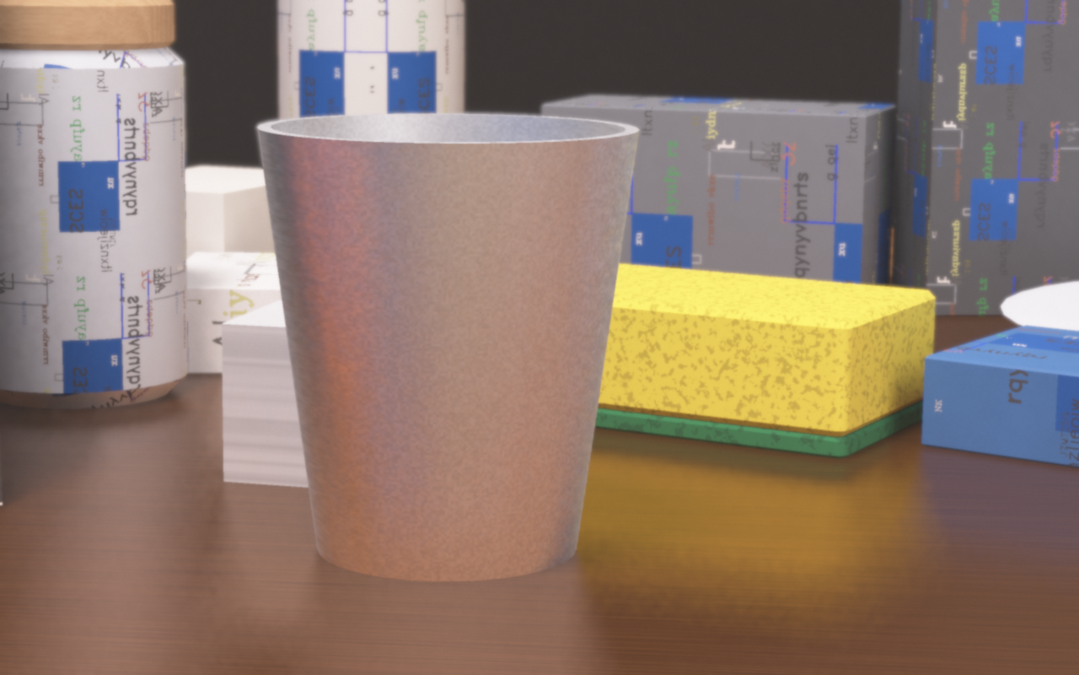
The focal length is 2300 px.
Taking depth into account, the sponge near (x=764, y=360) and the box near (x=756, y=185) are 9.9 inches apart.
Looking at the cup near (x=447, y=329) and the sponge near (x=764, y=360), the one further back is the sponge.
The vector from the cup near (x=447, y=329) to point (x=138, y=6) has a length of 9.3 inches.
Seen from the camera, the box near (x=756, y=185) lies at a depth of 34.9 inches.
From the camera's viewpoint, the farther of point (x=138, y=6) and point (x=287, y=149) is point (x=138, y=6).
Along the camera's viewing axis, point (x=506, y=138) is 22.2 inches out.
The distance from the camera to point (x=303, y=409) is 20.6 inches.
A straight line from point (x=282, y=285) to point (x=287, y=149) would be 1.4 inches long.
